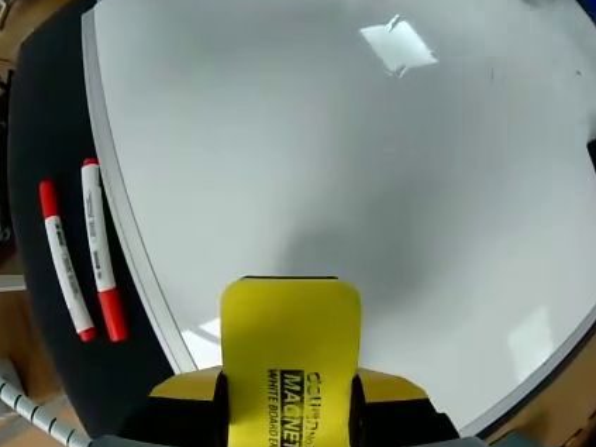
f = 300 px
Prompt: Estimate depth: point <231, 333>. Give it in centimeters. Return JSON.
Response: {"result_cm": 9.2}

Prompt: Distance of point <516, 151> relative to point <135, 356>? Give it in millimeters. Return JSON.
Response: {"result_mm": 351}

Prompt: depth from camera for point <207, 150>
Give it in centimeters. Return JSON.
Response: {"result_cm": 19.6}

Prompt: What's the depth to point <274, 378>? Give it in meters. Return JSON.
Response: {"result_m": 0.088}

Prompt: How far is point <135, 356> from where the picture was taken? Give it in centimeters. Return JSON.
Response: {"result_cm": 17.9}

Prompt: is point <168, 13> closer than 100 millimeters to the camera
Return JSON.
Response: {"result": false}

